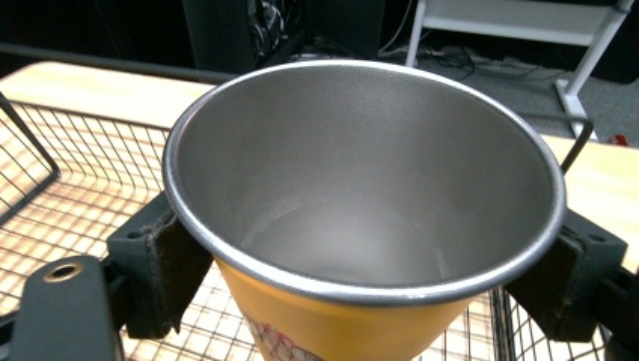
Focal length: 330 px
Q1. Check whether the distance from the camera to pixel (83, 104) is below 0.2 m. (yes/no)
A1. No.

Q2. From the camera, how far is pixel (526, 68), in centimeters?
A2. About 171.7 cm from the camera.

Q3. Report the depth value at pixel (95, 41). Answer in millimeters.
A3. Estimated at 1209 mm.

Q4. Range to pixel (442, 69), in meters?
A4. The camera is 1.717 m from pixel (442, 69).

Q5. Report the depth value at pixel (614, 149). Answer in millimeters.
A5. Around 300 mm.

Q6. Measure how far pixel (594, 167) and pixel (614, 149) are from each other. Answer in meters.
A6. roughly 0.038 m

